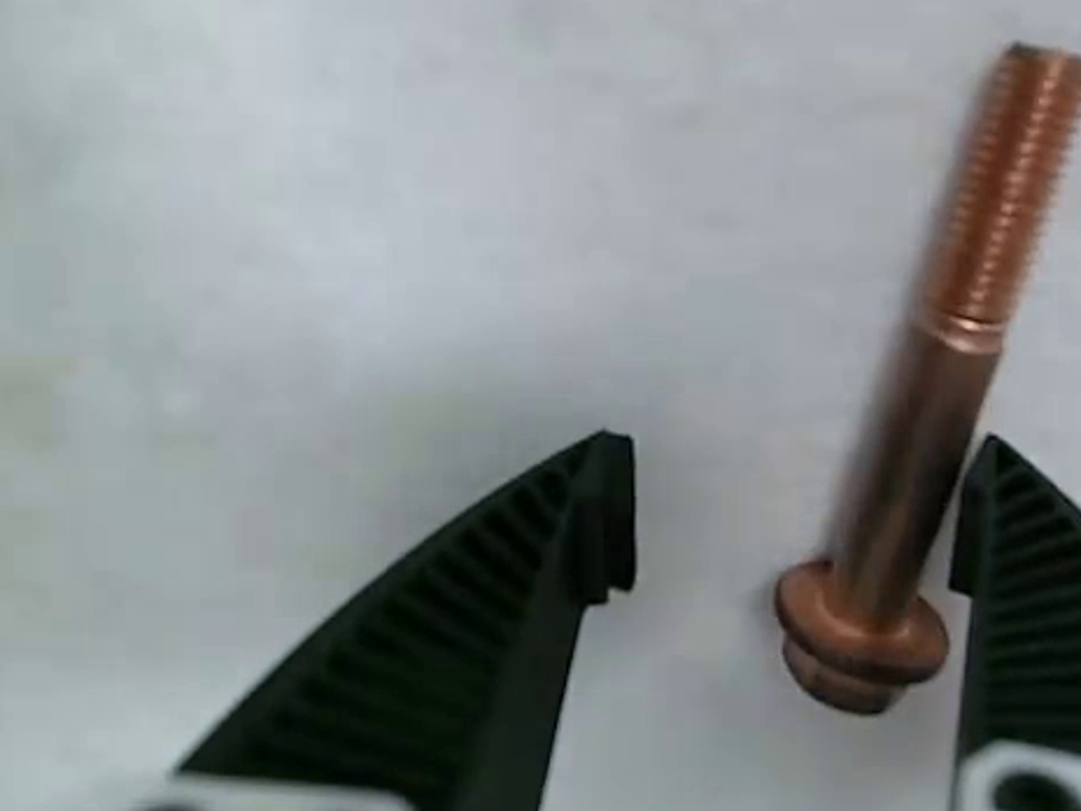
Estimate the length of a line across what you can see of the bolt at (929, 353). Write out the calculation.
True size ≈ 8.4 cm
Endpoints: (840, 706), (1007, 49)
Size in pixels = √((1007 − 840)² + (706 − 49)²) = 678 px
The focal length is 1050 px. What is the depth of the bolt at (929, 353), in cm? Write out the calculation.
Depth = focal length × true size ÷ size in pixels = 1050 × 8.4 ÷ 678 = 13.0 cm
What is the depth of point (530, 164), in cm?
12.0
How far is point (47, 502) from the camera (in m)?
0.142
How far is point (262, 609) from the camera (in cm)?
15.0
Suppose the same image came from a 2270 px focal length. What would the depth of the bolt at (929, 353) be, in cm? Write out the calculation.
Depth = focal length × true size ÷ size in pixels = 2270 × 8.4 ÷ 678 = 28.1 cm
